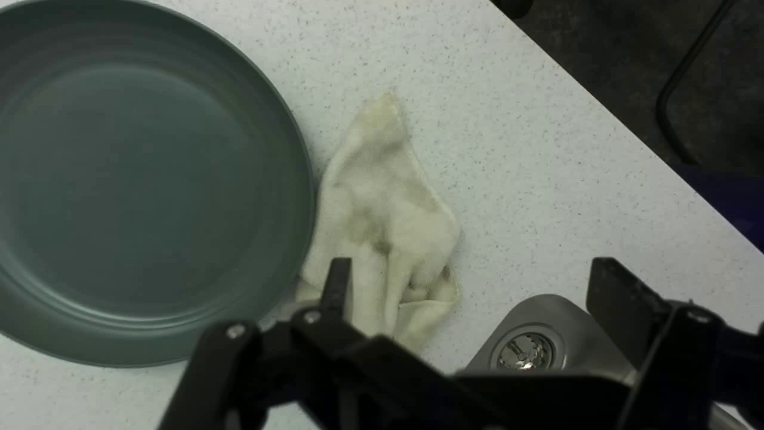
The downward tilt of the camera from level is 73 deg.
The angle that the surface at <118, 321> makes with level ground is 30 deg.
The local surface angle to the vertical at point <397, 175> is 84 deg.
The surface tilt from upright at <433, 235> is 60 deg.
